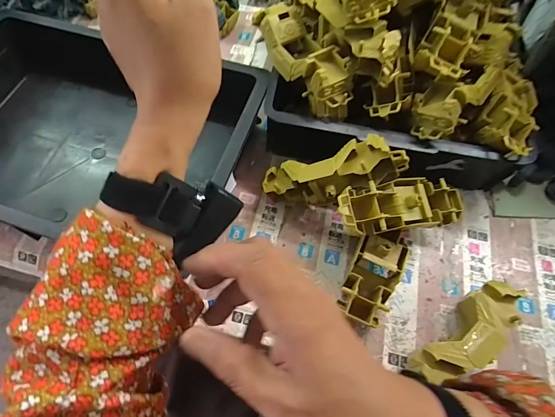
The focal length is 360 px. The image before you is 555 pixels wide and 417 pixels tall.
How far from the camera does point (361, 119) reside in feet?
1.498

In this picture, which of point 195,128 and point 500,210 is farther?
point 500,210

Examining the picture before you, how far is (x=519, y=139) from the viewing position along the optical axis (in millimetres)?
438

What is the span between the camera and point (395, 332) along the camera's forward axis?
1.433ft

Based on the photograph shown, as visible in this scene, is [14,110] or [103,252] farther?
[14,110]

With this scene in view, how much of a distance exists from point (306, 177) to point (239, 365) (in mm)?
272

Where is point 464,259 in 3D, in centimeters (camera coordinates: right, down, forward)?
(24.6, 6.7, 48.2)

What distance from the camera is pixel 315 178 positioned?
1.402ft

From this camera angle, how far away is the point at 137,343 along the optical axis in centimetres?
20.1

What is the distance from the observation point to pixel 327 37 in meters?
0.435

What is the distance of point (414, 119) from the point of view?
17.34 inches

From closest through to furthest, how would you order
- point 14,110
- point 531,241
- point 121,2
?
point 121,2 < point 531,241 < point 14,110

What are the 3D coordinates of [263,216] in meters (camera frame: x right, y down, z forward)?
(-0.021, 0.011, 0.494)

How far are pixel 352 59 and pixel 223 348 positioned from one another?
0.358 meters

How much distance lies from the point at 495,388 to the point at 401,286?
21.4cm

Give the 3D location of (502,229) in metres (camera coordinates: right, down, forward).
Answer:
(0.307, 0.028, 0.501)

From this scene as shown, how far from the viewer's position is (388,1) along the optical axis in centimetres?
39.0

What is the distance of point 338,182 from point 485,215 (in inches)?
9.06

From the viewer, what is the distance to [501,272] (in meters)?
0.475

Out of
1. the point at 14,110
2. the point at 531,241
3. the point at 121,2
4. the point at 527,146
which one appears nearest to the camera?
the point at 121,2

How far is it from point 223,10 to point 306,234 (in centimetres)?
43.2

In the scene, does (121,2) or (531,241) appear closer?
(121,2)

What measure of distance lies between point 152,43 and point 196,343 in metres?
0.174
